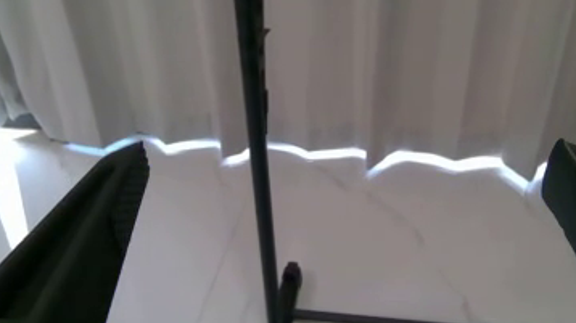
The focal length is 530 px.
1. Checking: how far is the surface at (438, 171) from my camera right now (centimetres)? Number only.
146.6
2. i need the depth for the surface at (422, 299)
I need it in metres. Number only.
1.073
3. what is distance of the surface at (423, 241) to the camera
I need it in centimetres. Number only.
122.5
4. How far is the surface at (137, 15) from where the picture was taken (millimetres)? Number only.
1431
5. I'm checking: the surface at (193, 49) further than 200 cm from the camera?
no
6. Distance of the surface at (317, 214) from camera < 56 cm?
no
